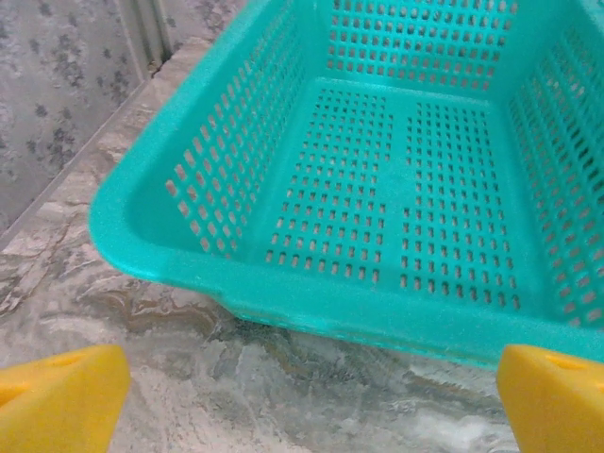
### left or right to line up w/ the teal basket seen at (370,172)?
right

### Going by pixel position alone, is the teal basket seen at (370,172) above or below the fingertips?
above

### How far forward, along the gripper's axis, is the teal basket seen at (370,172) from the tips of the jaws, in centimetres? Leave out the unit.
22.6

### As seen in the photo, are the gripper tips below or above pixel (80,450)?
above

